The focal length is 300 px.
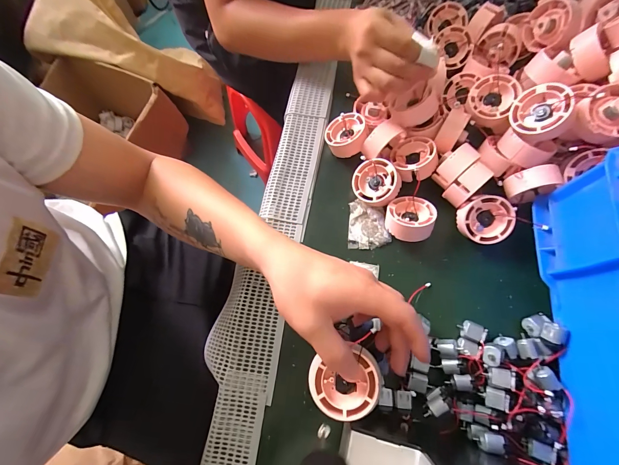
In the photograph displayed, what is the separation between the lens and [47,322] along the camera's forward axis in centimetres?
28.3

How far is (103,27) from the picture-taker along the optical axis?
35.67 inches

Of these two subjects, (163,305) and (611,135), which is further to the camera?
(163,305)

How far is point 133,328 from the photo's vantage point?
43.0 cm

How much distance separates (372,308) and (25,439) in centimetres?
31.0

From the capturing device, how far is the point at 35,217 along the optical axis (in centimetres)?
25.6

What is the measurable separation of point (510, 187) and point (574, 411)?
225 millimetres

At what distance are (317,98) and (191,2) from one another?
0.365 m

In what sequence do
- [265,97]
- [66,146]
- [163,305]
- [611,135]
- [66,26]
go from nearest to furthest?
[66,146]
[611,135]
[163,305]
[265,97]
[66,26]

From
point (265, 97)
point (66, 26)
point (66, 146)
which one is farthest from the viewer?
point (66, 26)

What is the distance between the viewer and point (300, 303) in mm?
232

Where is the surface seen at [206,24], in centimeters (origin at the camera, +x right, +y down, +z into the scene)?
(-20.1, -40.5, 58.4)

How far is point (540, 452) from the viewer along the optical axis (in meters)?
0.285

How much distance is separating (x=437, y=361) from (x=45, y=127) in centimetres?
42.6

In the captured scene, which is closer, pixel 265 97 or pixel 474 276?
pixel 474 276

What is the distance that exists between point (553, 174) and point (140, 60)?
1.145m

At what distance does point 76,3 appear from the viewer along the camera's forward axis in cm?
87.5

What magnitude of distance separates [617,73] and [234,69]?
1.904 feet

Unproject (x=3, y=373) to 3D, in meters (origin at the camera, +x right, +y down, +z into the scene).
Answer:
(-0.237, 0.109, 0.233)

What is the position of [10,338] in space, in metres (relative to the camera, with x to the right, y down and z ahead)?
(-0.238, 0.085, 0.239)

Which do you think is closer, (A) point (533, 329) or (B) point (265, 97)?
(A) point (533, 329)

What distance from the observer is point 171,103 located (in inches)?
39.60

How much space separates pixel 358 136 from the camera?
0.372 m
